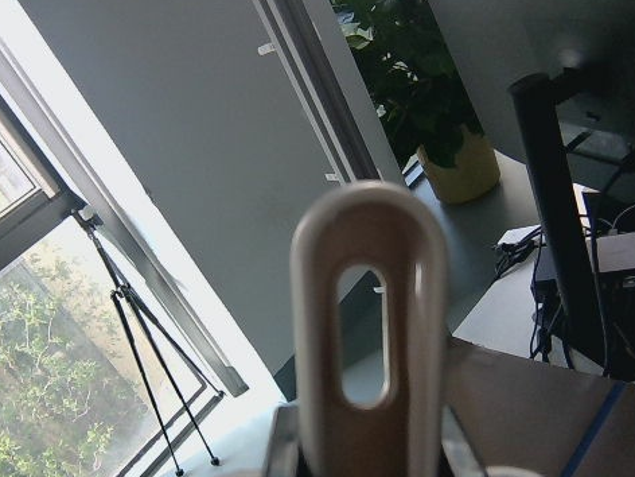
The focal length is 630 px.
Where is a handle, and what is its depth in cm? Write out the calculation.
Location: (371, 457)
Edges: (299, 394), (439, 394)
Apparent size = 439 - 299 = 140 px
Actual size ~ 2.9 cm
Distance = focal length * actual size / apparent size = 630 * 2.9 / 140 = 13.1 cm
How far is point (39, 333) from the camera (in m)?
1.888
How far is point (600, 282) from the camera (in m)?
0.740
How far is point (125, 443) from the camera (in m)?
2.142
